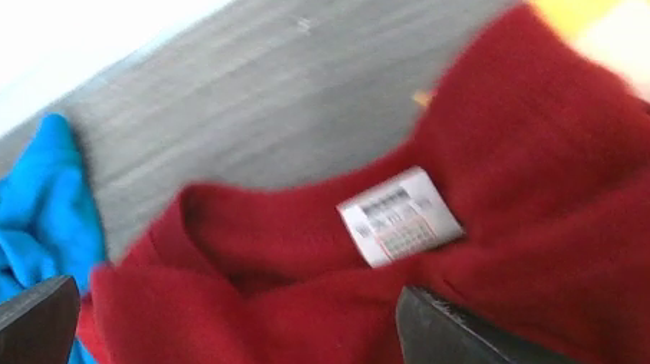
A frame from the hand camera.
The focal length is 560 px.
### After a quarter turn to the left, which edge would the blue cloth seen at (x=56, y=217) be closer to, the top or bottom?
bottom

### From the viewpoint of someone looking back toward the camera, is the blue cloth seen at (x=56, y=217) on their left or right?
right

